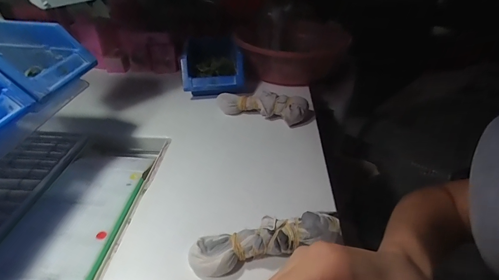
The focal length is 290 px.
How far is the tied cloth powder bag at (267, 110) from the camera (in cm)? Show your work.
Endpoints: (217, 99), (308, 114)
Real size ≈ 17.1 cm
Size in the image = √((308 − 217)² + (114 − 99)²) = 92 px
Depth = focal length × real size ÷ size in the image = 290 × 17.1 ÷ 92 = 53.9 cm
